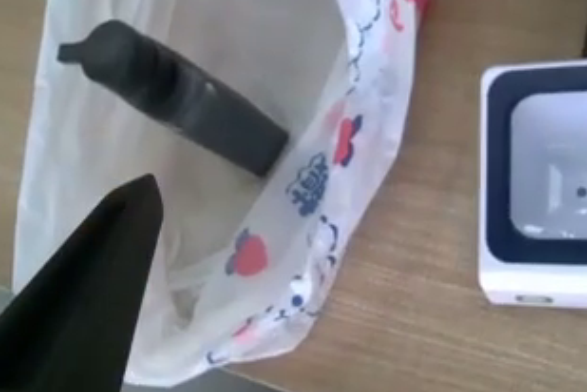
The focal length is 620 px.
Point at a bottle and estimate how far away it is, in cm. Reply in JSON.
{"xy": [158, 82], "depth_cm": 30.9}
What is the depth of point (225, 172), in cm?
41.3
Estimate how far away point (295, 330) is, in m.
0.366
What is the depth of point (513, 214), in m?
0.288
